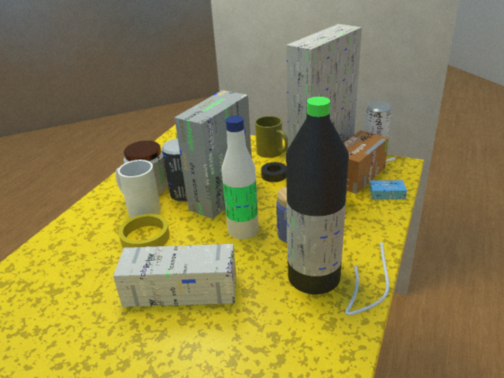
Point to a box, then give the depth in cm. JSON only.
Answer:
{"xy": [365, 159], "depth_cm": 95.1}

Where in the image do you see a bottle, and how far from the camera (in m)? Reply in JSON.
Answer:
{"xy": [316, 201], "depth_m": 0.644}

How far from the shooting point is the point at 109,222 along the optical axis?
937 millimetres

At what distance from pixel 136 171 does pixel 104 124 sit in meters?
2.380

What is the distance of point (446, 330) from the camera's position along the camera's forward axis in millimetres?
1563

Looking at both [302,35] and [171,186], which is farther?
[302,35]

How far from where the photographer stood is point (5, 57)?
2.849 meters

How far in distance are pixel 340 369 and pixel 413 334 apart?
1.054 m

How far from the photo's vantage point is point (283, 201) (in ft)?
2.630

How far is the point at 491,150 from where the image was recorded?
2569 millimetres

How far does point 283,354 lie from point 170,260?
0.224m

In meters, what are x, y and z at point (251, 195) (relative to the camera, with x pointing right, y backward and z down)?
(-0.001, -0.826, 0.012)

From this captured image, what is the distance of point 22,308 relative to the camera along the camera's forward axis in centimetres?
75.0

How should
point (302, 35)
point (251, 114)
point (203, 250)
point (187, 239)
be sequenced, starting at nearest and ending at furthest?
1. point (203, 250)
2. point (187, 239)
3. point (302, 35)
4. point (251, 114)

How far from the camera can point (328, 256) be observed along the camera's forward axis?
701 millimetres

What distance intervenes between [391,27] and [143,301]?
38.07 inches

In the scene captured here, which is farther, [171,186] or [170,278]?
[171,186]

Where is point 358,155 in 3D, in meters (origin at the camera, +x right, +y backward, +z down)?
(0.220, -0.954, -0.069)

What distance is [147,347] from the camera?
67.1cm
